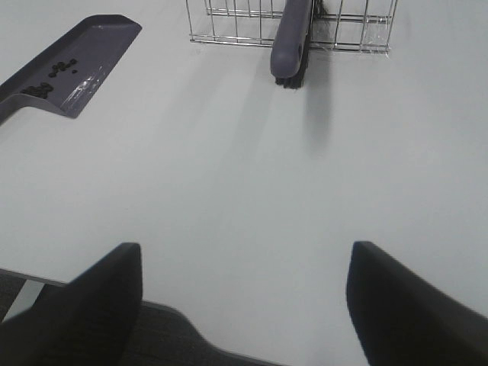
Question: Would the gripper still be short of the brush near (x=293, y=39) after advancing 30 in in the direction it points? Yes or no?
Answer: no

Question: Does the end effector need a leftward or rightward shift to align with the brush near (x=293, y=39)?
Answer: right

